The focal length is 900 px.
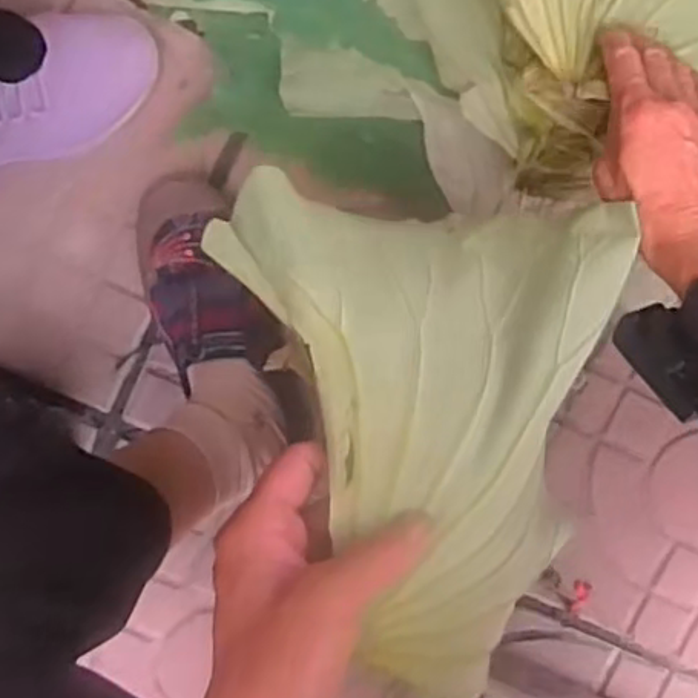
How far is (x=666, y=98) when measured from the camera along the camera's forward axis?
504mm

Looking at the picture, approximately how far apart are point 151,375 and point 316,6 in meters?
0.308

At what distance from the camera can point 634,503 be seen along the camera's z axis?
0.731 m

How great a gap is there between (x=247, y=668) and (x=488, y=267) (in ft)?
0.845

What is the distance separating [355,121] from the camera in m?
0.707

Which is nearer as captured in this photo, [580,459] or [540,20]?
[540,20]

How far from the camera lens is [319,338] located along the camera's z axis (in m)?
0.400

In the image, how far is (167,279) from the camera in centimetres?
68.5

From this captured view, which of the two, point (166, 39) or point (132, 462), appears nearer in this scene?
point (132, 462)

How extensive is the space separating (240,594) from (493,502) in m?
0.127

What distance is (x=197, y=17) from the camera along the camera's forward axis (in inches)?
27.28

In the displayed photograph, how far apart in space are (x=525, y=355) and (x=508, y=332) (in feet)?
0.057

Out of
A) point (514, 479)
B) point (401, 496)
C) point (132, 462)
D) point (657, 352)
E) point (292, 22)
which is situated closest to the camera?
point (401, 496)

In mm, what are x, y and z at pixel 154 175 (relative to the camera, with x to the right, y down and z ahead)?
(-147, -132, 709)

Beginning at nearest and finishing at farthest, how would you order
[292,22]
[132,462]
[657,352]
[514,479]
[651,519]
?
[514,479] < [657,352] < [132,462] < [292,22] < [651,519]

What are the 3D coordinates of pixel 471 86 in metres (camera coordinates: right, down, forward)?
(0.083, -0.176, 0.604)

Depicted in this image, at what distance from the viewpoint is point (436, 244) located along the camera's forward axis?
1.641 feet

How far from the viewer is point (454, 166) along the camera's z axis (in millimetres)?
678

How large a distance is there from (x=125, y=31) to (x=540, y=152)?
1.028 ft

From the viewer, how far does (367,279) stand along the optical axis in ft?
1.443

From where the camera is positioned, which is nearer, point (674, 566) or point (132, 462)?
point (132, 462)

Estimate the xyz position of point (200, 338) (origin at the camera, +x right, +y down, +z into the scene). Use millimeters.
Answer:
(-105, -8, 658)

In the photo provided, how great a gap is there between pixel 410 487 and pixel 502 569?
0.290 ft
